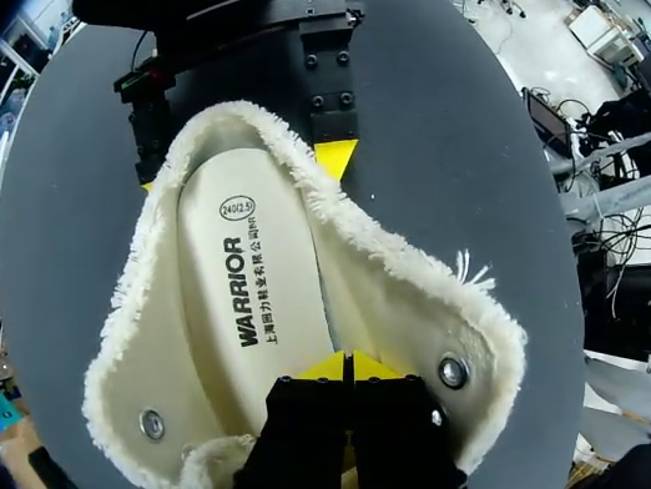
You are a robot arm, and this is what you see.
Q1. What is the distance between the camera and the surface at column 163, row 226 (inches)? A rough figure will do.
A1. Approximately 3 in.

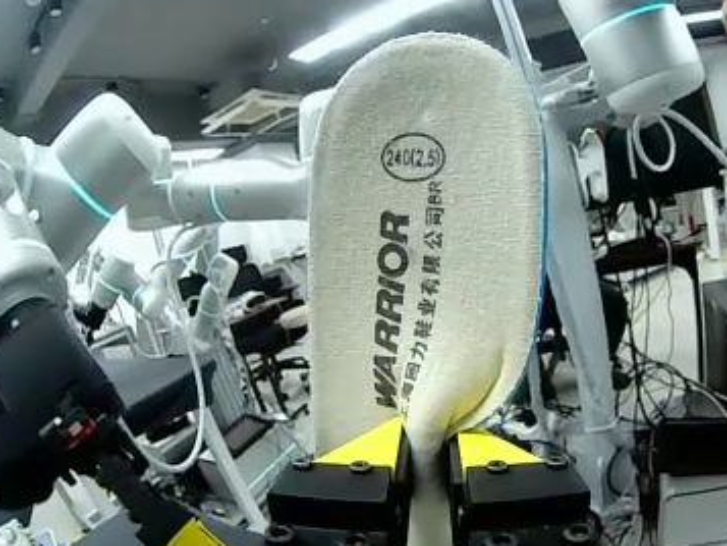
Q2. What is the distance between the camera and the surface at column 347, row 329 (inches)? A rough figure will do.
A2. Approximately 4 in.

